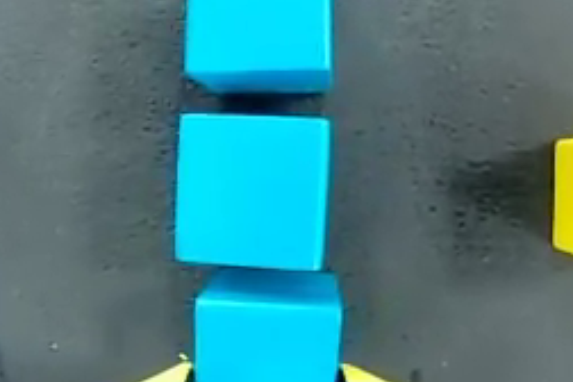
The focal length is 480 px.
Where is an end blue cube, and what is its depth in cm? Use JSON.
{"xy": [264, 344], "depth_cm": 9.4}
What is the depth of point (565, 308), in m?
0.12
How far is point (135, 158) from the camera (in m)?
0.13
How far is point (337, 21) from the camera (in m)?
0.12
